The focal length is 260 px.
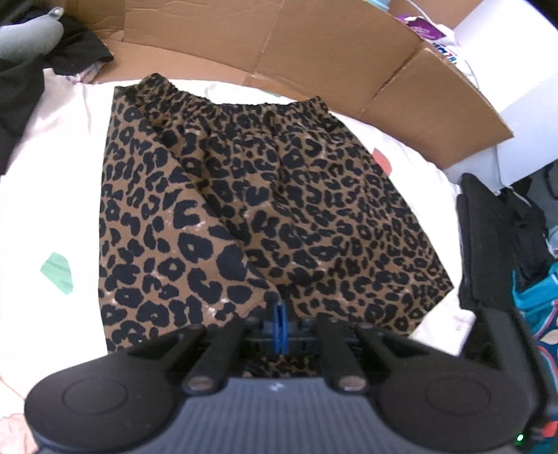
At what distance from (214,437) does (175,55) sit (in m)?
0.451

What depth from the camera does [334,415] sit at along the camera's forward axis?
0.045 metres

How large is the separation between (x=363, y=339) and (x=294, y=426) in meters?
0.047

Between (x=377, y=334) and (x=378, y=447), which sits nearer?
(x=378, y=447)

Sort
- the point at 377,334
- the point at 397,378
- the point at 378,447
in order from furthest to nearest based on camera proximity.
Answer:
the point at 377,334 → the point at 397,378 → the point at 378,447

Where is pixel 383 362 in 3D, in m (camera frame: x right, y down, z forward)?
(0.030, 0.037, 0.064)

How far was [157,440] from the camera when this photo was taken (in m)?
0.034

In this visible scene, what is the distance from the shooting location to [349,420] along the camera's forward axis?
0.042 m

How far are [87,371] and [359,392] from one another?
0.072 meters

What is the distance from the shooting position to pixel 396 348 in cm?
7.5

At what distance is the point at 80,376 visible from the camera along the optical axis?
0.046m

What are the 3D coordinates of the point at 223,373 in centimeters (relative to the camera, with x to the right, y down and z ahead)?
(-1.5, 3.6, 6.0)

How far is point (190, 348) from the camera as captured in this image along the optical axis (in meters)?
0.076

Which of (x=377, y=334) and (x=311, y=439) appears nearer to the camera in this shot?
(x=311, y=439)

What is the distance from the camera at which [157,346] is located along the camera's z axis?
74mm

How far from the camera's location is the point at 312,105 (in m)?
0.306

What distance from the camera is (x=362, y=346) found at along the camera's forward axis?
0.263 feet

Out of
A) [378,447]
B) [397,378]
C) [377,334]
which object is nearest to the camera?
[378,447]

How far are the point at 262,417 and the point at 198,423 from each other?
0.013 metres

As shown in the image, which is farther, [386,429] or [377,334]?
[377,334]

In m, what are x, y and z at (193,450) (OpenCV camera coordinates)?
(-0.016, 0.040, 0.033)

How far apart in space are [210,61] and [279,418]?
0.423 metres

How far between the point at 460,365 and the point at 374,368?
2.7 centimetres
